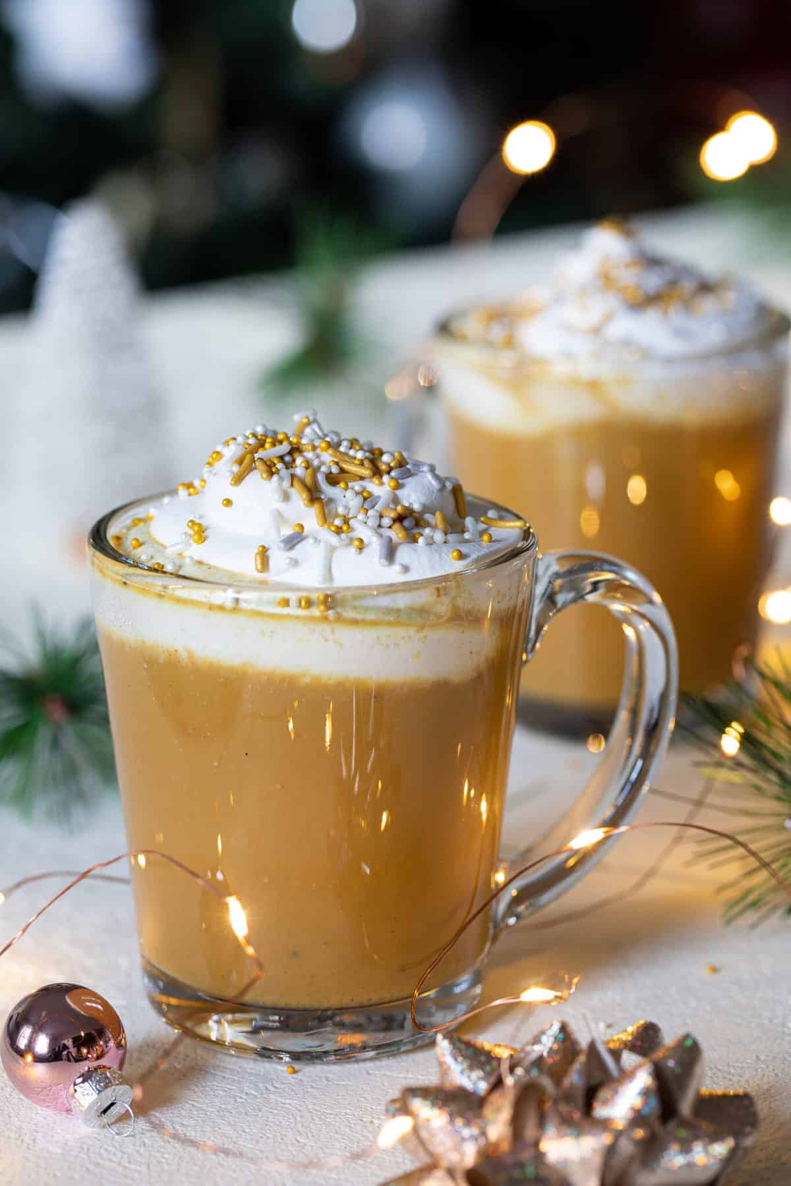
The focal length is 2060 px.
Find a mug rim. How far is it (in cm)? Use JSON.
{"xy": [296, 590], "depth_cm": 38.0}
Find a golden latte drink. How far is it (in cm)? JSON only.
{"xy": [329, 732], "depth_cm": 38.9}
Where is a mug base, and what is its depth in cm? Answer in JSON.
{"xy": [308, 1022], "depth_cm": 40.6}
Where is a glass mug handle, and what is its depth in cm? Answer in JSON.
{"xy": [630, 719], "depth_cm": 44.8}
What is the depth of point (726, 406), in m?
0.56
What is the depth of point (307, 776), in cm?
39.2
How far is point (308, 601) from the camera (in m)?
0.38
